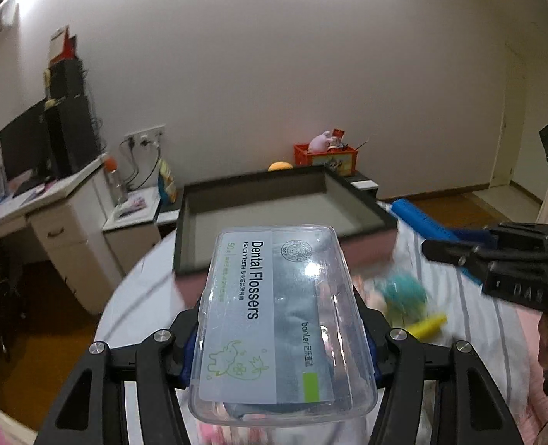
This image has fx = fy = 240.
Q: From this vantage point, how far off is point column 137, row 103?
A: The depth is 102.6 cm.
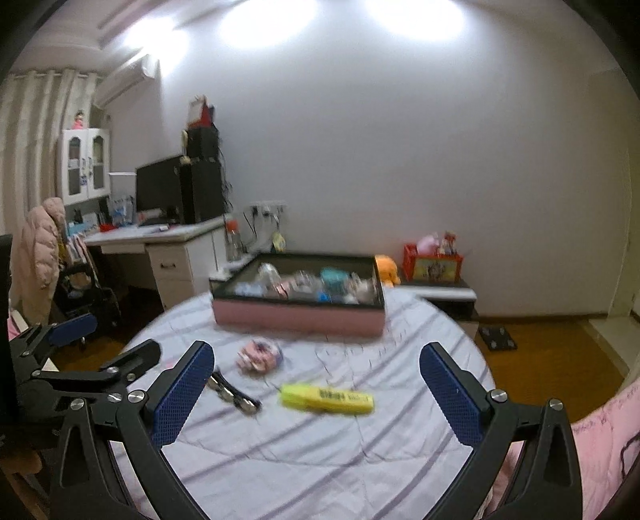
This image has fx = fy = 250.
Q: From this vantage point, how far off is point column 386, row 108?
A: The depth is 116.7 cm.
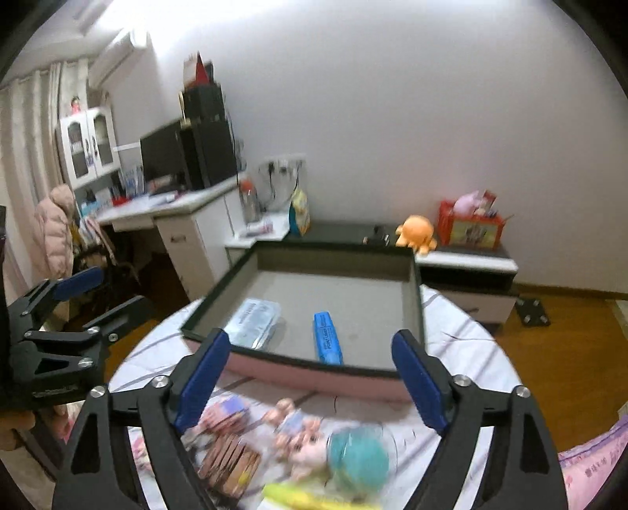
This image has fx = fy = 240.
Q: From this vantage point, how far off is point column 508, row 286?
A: The depth is 86.8 cm.
